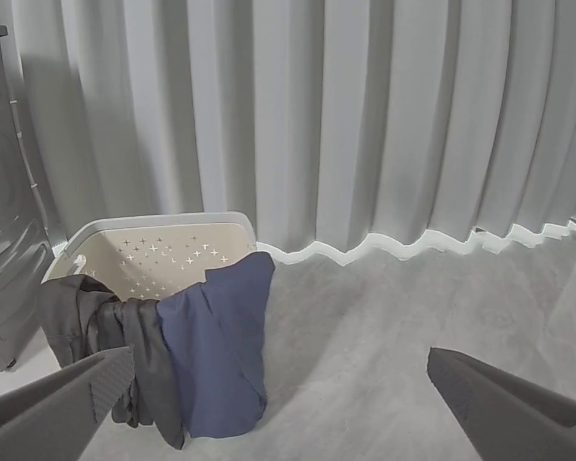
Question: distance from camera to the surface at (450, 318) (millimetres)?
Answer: 865 millimetres.

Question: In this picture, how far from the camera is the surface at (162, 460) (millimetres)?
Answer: 534 millimetres.

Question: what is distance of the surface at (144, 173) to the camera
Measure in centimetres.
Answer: 99.6 centimetres.

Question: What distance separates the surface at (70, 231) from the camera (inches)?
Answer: 39.5 inches.

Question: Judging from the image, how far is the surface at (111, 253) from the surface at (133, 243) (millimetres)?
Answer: 60 millimetres.

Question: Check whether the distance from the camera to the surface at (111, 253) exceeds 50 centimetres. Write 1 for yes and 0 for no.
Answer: 1

